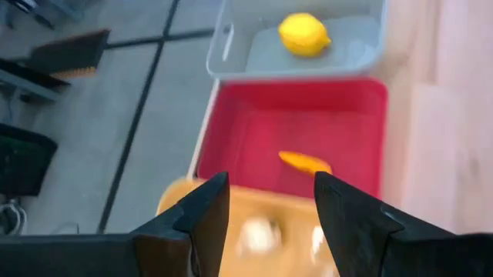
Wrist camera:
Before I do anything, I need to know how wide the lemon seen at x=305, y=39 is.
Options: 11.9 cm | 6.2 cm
6.2 cm
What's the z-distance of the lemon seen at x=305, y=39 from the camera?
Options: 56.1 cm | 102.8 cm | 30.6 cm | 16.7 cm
30.6 cm
